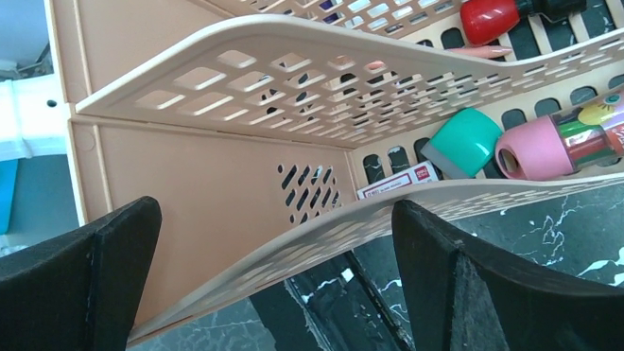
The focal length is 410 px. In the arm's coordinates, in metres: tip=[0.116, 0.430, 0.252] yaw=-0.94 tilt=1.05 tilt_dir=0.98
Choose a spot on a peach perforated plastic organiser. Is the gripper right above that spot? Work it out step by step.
Peach perforated plastic organiser: pixel (234, 116)
Spot straight below the gripper: (423, 198)
Error right in the image ≈ -0.046 m
Error up in the image ≈ 0.044 m
Image right, in the arm's axes = (cos(yaw), sin(yaw)) = (cos(-0.94), sin(-0.94)) = (0.590, -0.808)
Image up, in the arm's axes = (-sin(yaw), cos(yaw)) = (0.808, 0.590)
Move = error right · image right + error up · image up = -0.046 · (0.590, -0.808) + 0.044 · (0.808, 0.590) = (0.008, 0.063) m
New position = tip + move = (0.116, 0.430) + (0.008, 0.063) = (0.124, 0.493) m
Length of the move = √(0.008² + 0.063²) = 0.064 m
Lined up (within 0.02 m)? 0.064 ≥ 0.02, so no
